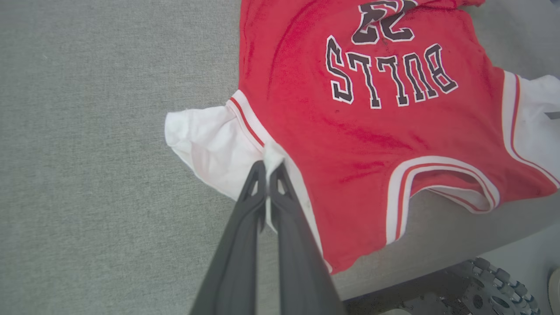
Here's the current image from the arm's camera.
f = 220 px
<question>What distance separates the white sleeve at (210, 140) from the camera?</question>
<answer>Around 167 mm.</answer>
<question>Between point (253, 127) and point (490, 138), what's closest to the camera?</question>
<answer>Point (253, 127).</answer>
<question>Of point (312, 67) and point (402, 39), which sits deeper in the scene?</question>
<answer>Point (402, 39).</answer>
